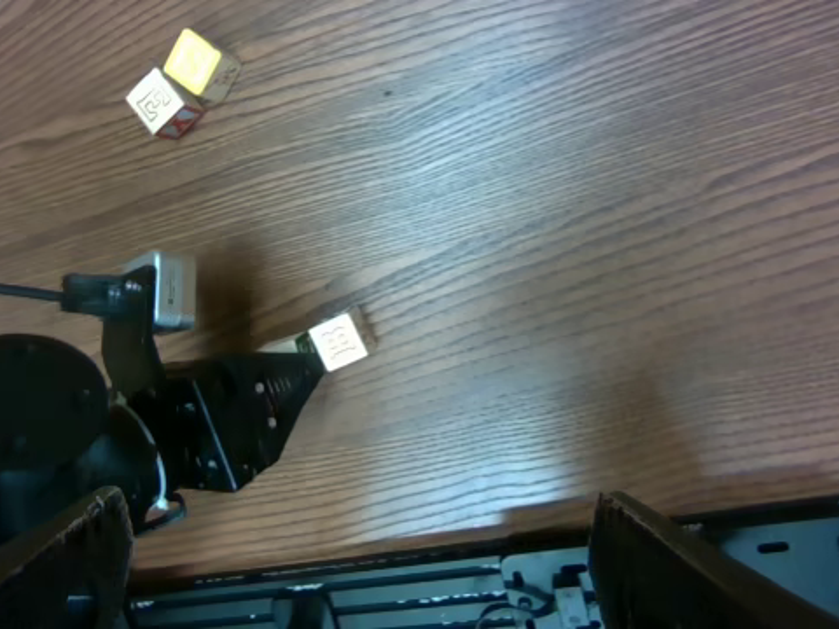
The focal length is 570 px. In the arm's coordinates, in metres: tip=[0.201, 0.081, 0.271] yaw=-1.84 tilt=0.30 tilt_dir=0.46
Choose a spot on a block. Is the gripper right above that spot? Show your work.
Block: at (170, 110)
Where the gripper would land: (450, 279)
Error right in the picture ≈ -0.175 m
Error up in the picture ≈ 0.105 m
Picture right, in the arm's axes = (cos(yaw), sin(yaw)) = (cos(-1.84), sin(-1.84)) = (-0.266, -0.964)
Picture up, in the arm's axes = (-sin(yaw), cos(yaw)) = (0.964, -0.266)
Move = error right × picture right + error up × picture up = -0.175 × (-0.266, -0.964) + 0.105 × (0.964, -0.266) = (0.148, 0.141) m
Target = tip + move = (0.201, 0.081) + (0.148, 0.141) = (0.349, 0.222) m
Distance to move = √(0.148² + 0.141²) = 0.204 m
Lined up (within 0.02 m)? 0.204 ≥ 0.02, so no
